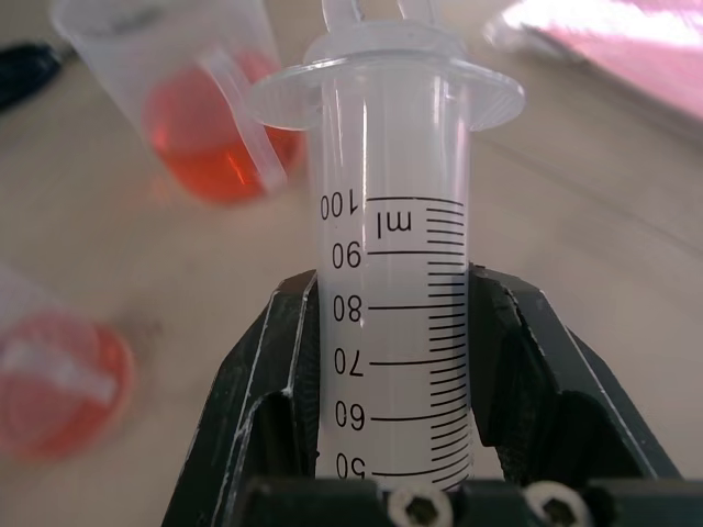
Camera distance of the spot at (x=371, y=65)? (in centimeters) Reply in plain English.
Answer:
The camera is separated from the spot at (x=371, y=65) by 8.4 centimeters.
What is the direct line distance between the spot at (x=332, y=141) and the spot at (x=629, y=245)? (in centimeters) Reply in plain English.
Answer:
The distance separating the spot at (x=332, y=141) and the spot at (x=629, y=245) is roughly 18.0 centimeters.
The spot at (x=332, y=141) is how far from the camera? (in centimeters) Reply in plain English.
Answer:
The distance from the camera to the spot at (x=332, y=141) is 8.7 centimeters.
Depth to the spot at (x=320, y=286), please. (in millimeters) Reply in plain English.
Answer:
Relative to the camera, the spot at (x=320, y=286) sits at a depth of 87 millimeters.
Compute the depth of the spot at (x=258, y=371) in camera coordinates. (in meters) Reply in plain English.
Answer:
From the lens, the spot at (x=258, y=371) is about 0.064 meters away.
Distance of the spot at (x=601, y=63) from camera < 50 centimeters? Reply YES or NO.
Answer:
YES.
